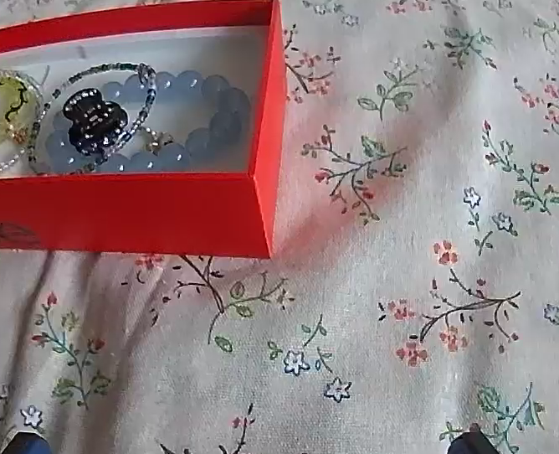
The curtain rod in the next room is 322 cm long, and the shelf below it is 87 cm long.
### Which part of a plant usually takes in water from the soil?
The roots

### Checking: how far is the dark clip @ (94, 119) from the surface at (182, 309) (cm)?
about 8.0 centimeters

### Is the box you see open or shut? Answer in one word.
Open

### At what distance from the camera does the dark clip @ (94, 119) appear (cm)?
about 18.2 centimeters

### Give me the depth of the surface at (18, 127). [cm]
about 20.6 centimeters

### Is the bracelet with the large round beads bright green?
No, the bracelet with the large round beads is pale blue.

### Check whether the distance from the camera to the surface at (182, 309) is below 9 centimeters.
nope

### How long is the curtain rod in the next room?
The curtain rod in the next room is 322 cm long.

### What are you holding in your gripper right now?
You aren't holding anything in your gripper.

